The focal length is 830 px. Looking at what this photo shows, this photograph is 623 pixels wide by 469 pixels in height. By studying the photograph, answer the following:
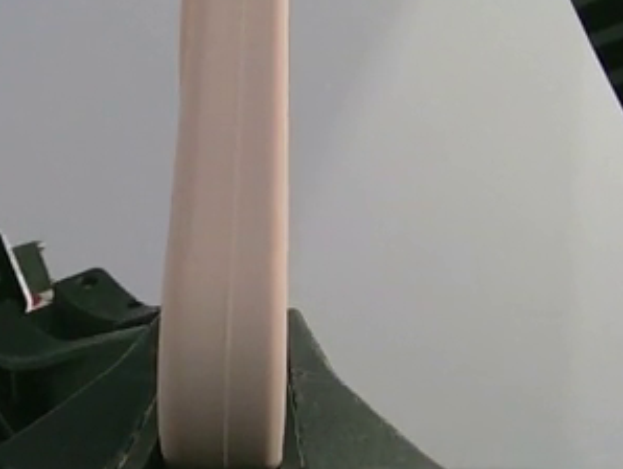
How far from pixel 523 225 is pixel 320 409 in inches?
33.55

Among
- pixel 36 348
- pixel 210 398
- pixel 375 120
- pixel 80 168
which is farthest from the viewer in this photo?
pixel 375 120

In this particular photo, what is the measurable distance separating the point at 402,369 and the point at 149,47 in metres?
0.425

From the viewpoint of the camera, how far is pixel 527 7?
914mm

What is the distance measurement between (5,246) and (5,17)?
0.510 m

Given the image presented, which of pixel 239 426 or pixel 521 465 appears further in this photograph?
pixel 521 465

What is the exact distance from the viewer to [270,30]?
92 mm

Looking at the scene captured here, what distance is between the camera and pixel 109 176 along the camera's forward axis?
0.801 m

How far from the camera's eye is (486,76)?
90.2cm

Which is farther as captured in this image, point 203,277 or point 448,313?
point 448,313

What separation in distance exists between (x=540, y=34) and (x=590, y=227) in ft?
0.723

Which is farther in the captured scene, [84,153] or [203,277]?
[84,153]

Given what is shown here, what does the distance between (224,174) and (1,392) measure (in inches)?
8.61

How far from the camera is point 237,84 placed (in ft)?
0.287

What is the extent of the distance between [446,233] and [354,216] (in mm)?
104

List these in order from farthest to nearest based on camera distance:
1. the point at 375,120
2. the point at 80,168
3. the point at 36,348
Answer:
the point at 375,120 > the point at 80,168 > the point at 36,348

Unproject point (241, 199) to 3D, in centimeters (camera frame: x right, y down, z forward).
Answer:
(-0.7, -0.3, 8.1)

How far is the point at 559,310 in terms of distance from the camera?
3.035 feet

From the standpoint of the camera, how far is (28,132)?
784 mm

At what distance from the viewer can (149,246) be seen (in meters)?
0.811

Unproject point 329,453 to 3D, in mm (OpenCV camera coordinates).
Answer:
(2, 22, 82)

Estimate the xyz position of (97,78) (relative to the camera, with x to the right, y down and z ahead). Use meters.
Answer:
(-0.211, -0.153, 0.797)

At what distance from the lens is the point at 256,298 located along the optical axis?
0.257 ft
